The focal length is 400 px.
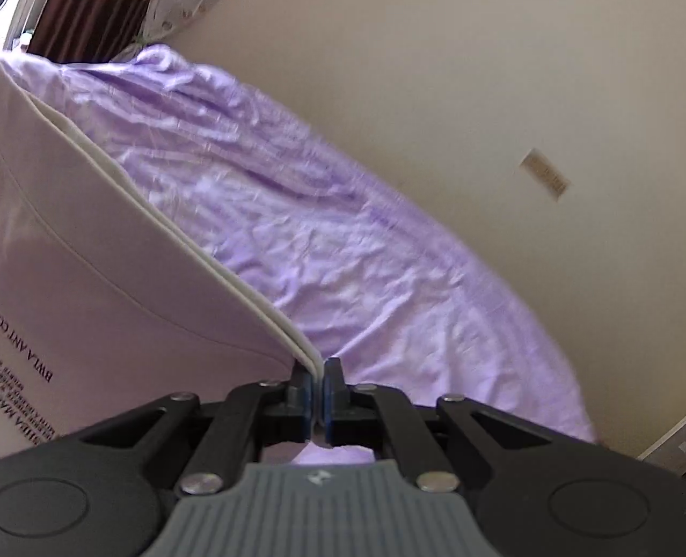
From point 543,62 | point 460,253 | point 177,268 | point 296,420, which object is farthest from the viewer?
point 543,62

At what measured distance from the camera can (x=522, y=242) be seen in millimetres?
1848

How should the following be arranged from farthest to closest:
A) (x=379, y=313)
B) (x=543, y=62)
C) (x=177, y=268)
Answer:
(x=543, y=62), (x=379, y=313), (x=177, y=268)

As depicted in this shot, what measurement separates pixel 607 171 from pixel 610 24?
753 millimetres

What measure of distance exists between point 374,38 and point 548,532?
6.477 feet

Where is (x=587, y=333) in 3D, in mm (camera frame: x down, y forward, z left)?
(304, 1904, -1340)

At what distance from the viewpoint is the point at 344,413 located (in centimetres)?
9.6

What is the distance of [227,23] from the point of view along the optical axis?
5.609ft

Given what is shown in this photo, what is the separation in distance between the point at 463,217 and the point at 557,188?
0.502m

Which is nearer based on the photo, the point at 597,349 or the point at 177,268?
the point at 177,268

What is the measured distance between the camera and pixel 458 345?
717 millimetres

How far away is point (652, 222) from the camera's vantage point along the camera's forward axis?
63.16 inches

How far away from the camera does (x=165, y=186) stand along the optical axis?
1.780ft

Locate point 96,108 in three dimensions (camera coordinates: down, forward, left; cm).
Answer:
(-28.1, 53.1, 40.2)

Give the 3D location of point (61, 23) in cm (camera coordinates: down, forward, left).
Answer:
(-105.4, 110.3, 114.2)

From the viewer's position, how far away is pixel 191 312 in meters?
0.141

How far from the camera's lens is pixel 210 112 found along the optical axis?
2.565 feet

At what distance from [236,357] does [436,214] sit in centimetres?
185.3

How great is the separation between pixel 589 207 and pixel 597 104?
1.667ft

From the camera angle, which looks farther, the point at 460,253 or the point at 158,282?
the point at 460,253

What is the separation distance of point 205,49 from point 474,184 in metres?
1.537

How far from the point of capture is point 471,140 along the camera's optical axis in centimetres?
174.1

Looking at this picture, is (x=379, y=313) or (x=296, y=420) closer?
(x=296, y=420)
